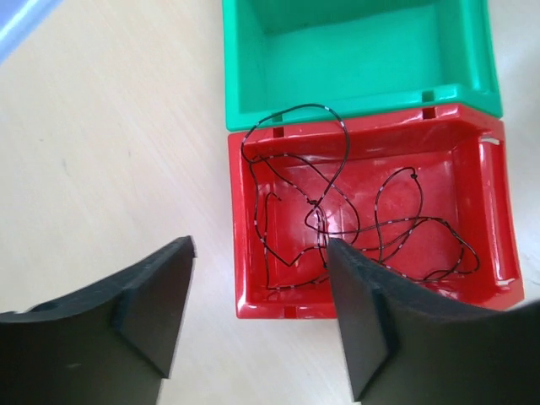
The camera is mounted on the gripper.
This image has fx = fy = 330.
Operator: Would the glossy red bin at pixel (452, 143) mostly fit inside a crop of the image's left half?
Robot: no
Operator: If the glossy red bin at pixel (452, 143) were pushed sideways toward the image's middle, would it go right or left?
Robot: left
